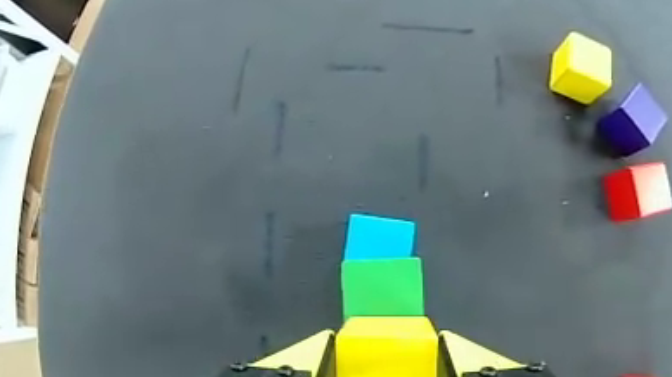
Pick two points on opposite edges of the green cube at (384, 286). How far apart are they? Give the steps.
Physical size ≈ 3.0 cm
Opposite edges: (341, 288), (421, 286)
Size in pixels = √((421 - 341)² + (288 - 286)²) = 80 px
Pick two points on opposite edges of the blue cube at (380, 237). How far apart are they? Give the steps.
Physical size ≈ 3.1 cm
Opposite edges: (347, 237), (414, 237)
Size in pixels = 414 - 347 = 67 px
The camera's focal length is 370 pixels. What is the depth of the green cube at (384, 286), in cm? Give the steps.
Depth = focal length · physical size / size in pixels = 370 · 3.0 / 80 = 13.9 cm
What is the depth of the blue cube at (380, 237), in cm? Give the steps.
Depth = focal length · physical size / size in pixels = 370 · 3.1 / 67 = 17.1 cm
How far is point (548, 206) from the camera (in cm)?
19.7
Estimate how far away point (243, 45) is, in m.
0.216
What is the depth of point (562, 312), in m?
0.187
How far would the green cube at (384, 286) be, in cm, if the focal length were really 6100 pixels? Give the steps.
Depth = focal length · physical size / size in pixels = 6100 · 3.0 / 80 = 228.8 cm
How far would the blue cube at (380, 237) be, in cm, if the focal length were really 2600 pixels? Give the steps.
Depth = focal length · physical size / size in pixels = 2600 · 3.1 / 67 = 120.3 cm
